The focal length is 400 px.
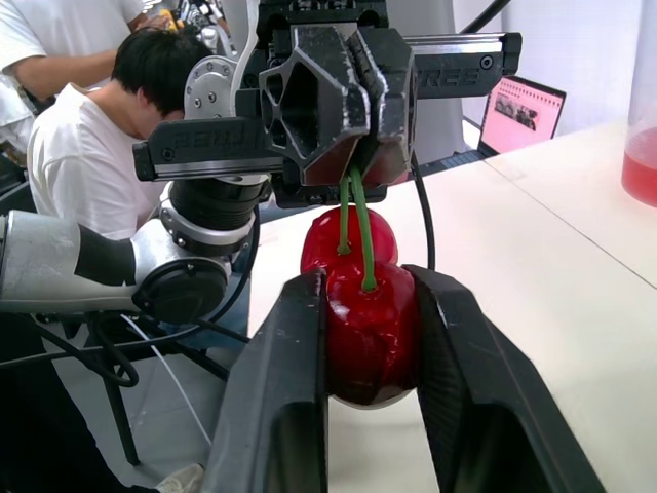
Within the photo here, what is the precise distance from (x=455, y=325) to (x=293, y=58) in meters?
0.059

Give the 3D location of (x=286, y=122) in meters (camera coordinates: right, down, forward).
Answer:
(-0.010, -0.028, 0.089)

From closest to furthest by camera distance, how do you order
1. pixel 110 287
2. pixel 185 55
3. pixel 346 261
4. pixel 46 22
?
pixel 346 261, pixel 110 287, pixel 185 55, pixel 46 22

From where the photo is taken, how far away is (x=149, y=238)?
0.285 metres

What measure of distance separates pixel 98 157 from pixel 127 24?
471 millimetres

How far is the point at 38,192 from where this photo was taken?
2.698 feet

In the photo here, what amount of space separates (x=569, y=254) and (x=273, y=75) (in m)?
0.429

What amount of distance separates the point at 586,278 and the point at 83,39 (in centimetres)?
119.8

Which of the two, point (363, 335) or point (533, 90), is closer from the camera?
point (363, 335)

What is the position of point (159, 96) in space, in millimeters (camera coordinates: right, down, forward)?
(-347, -307, 805)

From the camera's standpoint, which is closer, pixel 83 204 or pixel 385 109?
pixel 385 109

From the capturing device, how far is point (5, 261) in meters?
0.243

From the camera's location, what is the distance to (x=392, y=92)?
70 millimetres

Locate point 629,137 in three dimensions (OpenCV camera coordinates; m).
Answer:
(0.351, -0.130, 0.466)

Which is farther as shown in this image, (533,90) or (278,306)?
(533,90)

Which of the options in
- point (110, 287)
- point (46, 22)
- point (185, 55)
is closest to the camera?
point (110, 287)

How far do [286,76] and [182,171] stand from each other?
0.086 meters

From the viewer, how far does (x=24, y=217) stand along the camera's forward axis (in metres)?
0.257

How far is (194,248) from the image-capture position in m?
0.281

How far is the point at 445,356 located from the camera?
2.62 inches

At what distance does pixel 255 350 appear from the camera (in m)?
0.066

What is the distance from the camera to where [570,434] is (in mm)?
56

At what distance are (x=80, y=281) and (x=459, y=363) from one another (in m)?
0.276
